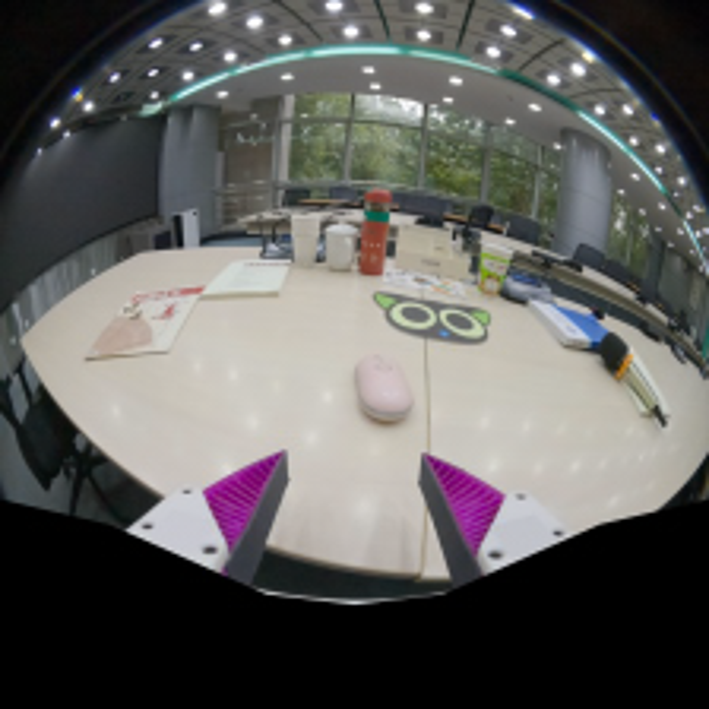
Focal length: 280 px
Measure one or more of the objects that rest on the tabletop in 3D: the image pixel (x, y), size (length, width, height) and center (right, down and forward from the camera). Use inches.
- pink computer mouse: [384, 394]; [3.3, 2.1, 1.1]; [1.1, 1.6, 12.1] in

